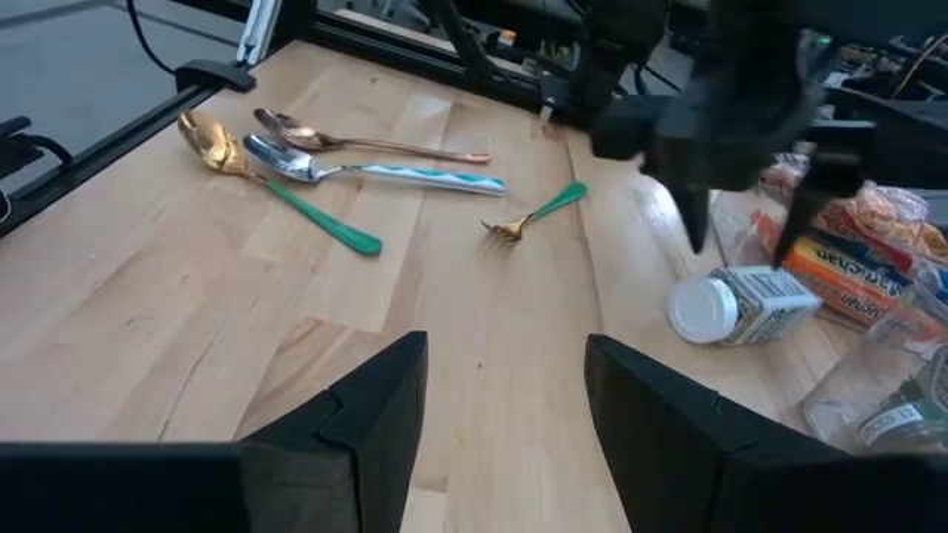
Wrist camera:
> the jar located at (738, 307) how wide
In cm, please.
5.1 cm.
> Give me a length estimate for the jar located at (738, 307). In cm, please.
9.7 cm.
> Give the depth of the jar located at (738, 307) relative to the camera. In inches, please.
11.3 in.
